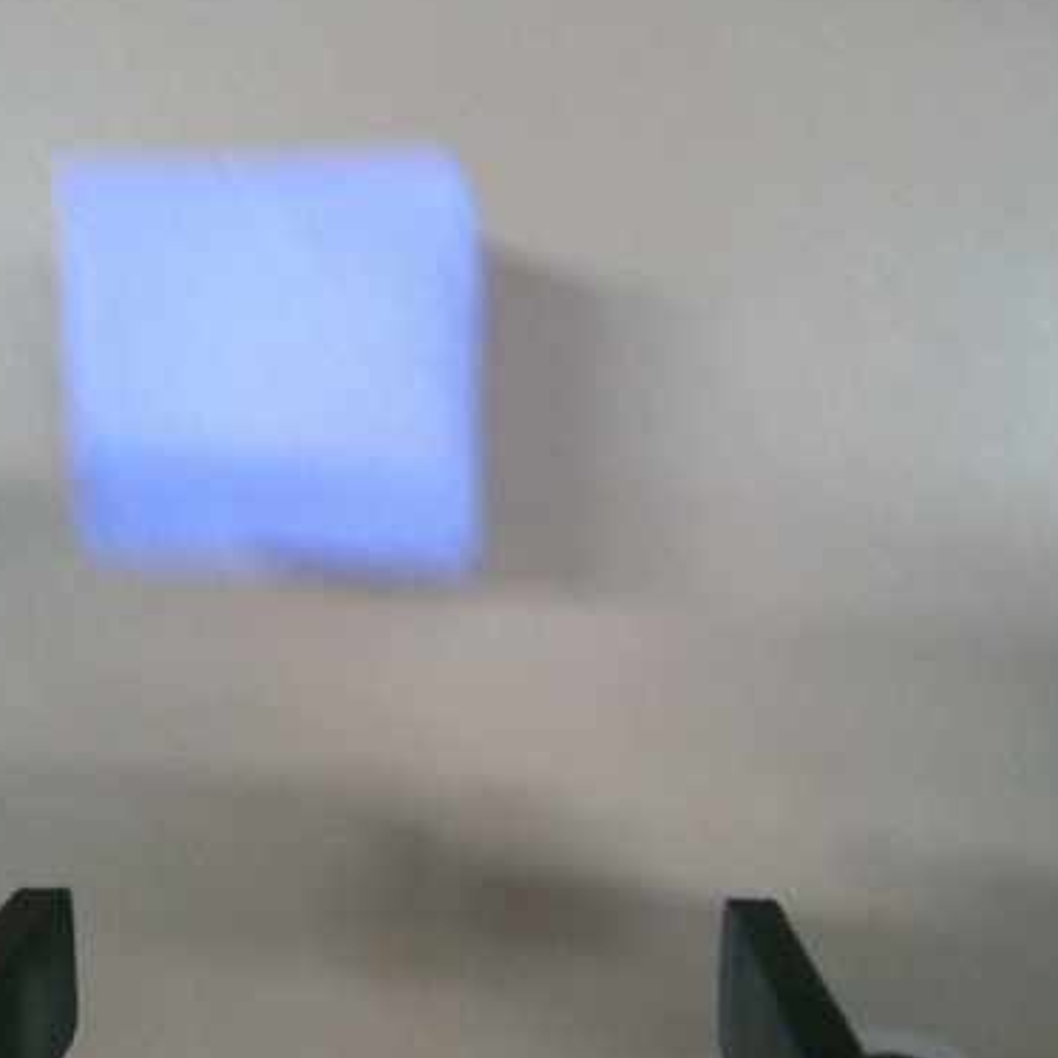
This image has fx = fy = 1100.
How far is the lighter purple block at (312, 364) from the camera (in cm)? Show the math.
Real size: about 6.3 cm
Edge pixels: (60, 364), (477, 364)
Apparent size = 477 - 60 = 417 px
Depth = focal length * real size / apparent size = 1100 * 6.3 / 417 = 16.6 cm
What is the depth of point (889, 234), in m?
0.215
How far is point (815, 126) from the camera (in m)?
0.215
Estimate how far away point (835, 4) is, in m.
0.213
